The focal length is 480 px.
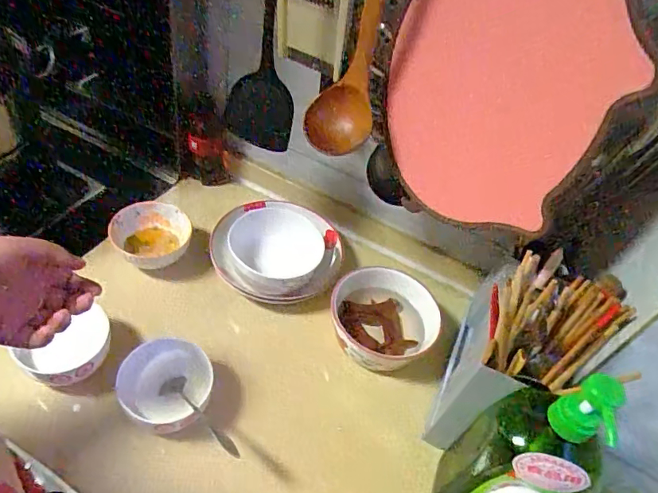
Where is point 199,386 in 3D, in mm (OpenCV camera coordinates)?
(-152, 163, 560)

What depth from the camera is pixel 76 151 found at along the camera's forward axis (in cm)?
77.8

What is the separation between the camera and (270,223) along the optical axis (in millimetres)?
707

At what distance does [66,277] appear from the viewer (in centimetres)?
42.2

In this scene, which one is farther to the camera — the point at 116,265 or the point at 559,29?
the point at 116,265

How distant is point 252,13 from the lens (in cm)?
52.8

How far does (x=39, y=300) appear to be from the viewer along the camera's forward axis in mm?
410

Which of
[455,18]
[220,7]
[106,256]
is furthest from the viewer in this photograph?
[106,256]

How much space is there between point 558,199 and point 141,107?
1.984 ft

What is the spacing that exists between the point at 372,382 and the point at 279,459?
16.0 cm

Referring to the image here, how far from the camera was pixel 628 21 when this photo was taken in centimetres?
46.6

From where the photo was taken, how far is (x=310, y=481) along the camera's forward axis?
54.5 centimetres

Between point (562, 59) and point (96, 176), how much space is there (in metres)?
0.70

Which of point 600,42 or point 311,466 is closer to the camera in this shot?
point 600,42

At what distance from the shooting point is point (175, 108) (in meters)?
0.74

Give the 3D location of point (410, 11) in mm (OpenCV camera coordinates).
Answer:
(81, -237, 493)

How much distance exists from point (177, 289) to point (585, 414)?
20.34 inches

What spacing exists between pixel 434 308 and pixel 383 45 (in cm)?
34.8

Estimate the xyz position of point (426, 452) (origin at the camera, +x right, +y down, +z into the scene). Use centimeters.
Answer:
(11.7, 25.0, 59.4)

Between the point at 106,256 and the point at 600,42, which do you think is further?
the point at 106,256

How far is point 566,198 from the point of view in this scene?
1.540ft

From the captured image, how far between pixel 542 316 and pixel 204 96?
0.54 m

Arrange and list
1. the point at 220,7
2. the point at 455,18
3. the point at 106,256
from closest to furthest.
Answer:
the point at 455,18 < the point at 220,7 < the point at 106,256
